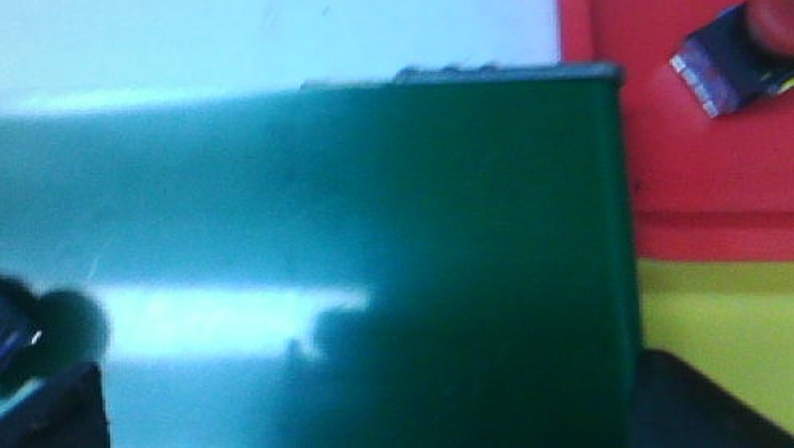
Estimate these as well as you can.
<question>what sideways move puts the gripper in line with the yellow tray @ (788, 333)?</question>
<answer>6.6 in right</answer>
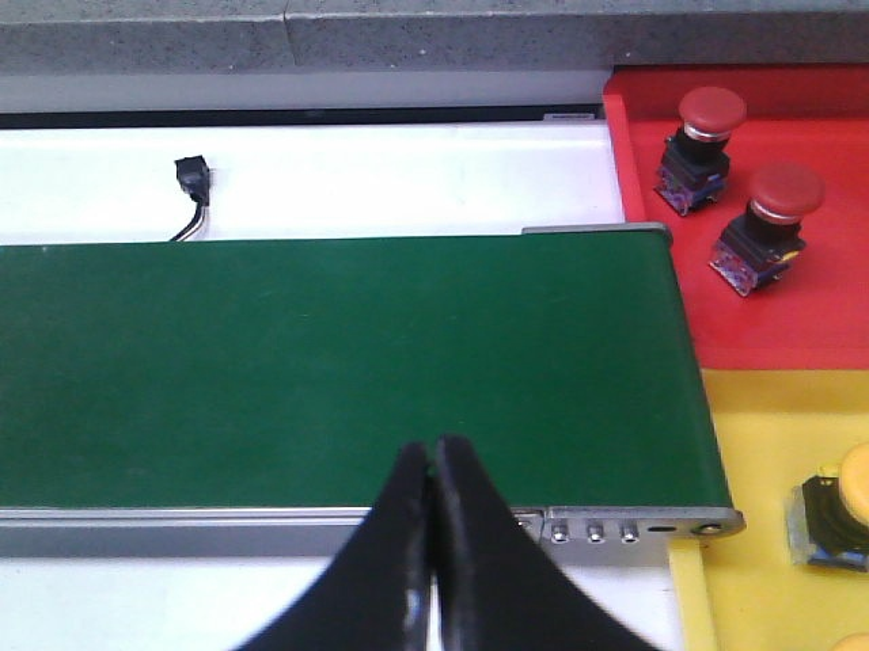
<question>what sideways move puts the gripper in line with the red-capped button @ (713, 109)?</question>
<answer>6.4 in right</answer>
